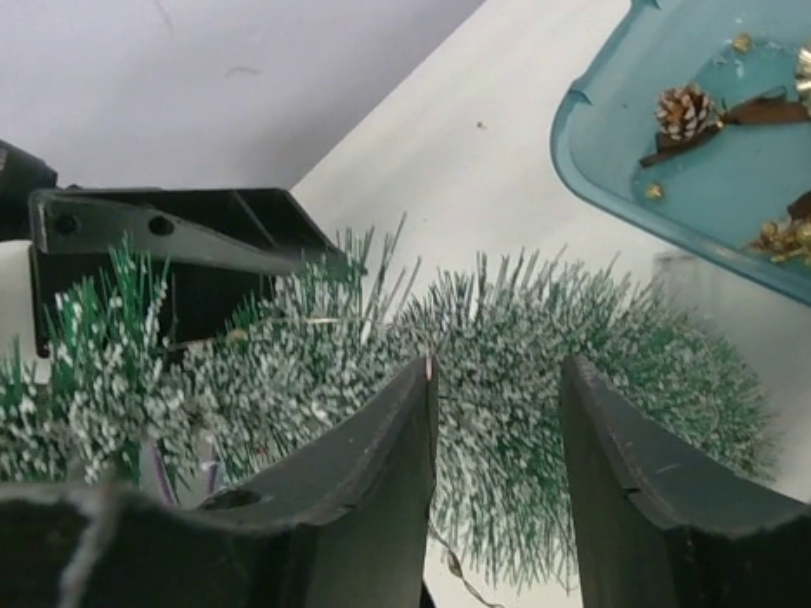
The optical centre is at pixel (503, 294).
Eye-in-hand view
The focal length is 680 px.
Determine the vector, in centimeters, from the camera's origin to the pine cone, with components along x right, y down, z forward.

(14.4, -14.2, 52.9)

